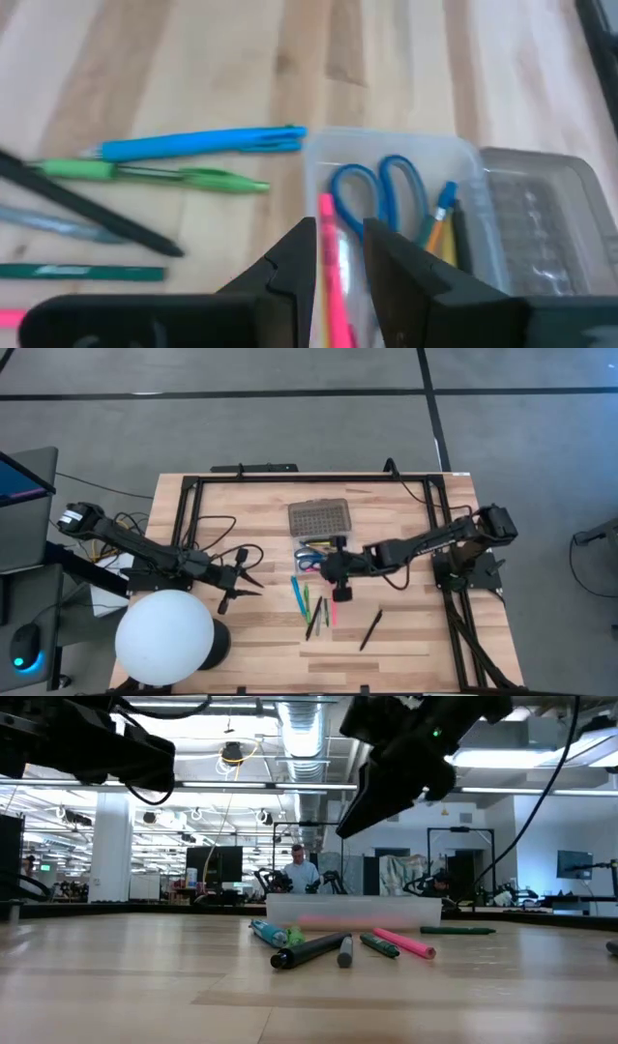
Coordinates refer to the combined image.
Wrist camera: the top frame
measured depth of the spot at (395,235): 90 millimeters
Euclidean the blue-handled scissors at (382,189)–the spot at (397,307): 161 millimeters
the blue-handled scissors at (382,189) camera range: 232 millimeters
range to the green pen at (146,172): 198 millimeters
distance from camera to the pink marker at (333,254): 207 millimeters
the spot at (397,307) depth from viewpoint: 75 millimeters
